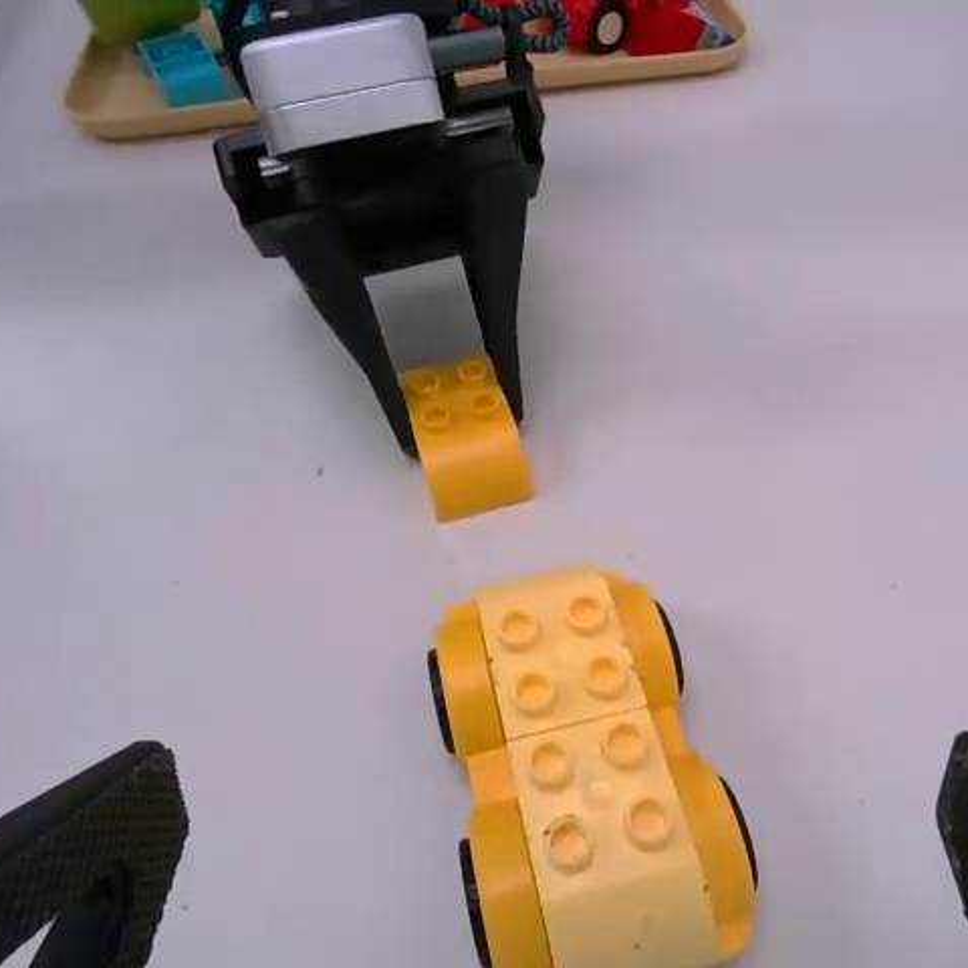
Suppose someone insists the black wheel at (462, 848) is not farther from the camera than the yellow-orange block at (462, 422). Are they wrong or right?
Answer: Right
Turn the image upside down: which of the black wheel or the yellow-orange block at (462, 422) would now appear lower?
Answer: The yellow-orange block
Suppose you tipped the photo onto its side so its top edge faced right. Which of the black wheel or the yellow-orange block at (462, 422) would sit nearer the right edge?
Answer: The yellow-orange block
